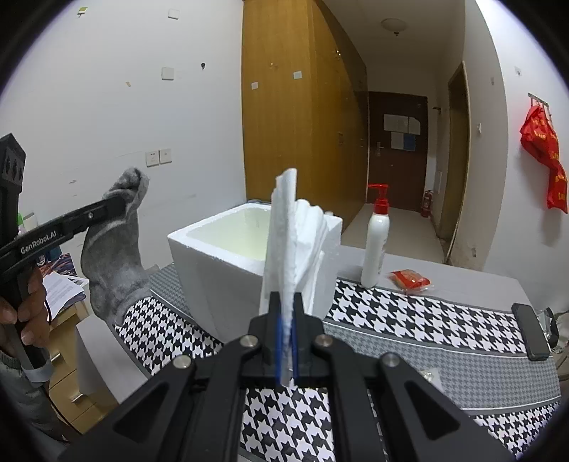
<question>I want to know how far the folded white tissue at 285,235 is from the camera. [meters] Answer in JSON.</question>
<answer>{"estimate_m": 0.118}</answer>
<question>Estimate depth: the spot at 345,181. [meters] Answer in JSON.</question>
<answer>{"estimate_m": 2.306}</answer>
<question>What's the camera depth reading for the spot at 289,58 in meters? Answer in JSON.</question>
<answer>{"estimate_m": 1.131}</answer>
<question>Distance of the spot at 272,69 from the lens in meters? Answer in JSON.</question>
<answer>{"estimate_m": 1.220}</answer>
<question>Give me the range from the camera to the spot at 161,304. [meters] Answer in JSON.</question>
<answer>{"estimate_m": 0.372}</answer>
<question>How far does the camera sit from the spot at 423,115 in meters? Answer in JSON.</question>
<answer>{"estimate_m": 2.606}</answer>
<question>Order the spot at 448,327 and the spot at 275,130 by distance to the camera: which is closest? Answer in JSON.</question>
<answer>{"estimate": "spot at 448,327"}</answer>
